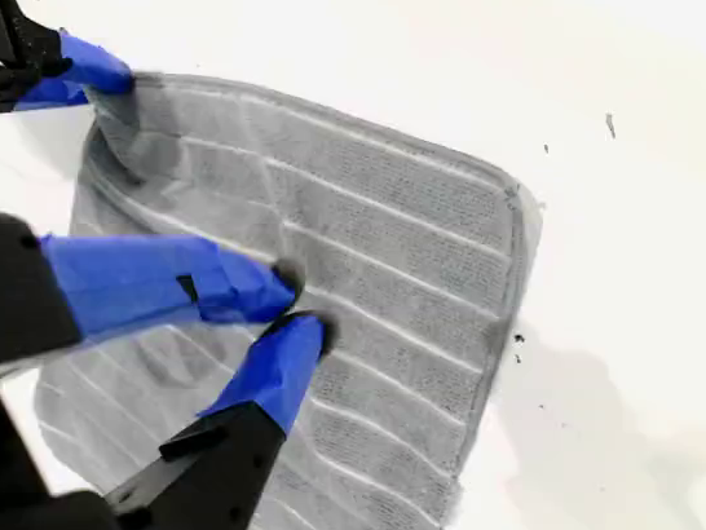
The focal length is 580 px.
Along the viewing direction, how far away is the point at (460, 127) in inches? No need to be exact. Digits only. 8
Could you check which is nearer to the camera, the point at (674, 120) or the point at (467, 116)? point at (674, 120)
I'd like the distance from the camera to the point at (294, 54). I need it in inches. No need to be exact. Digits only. 9
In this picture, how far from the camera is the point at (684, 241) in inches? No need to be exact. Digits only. 7
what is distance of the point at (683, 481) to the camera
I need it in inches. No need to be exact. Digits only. 8
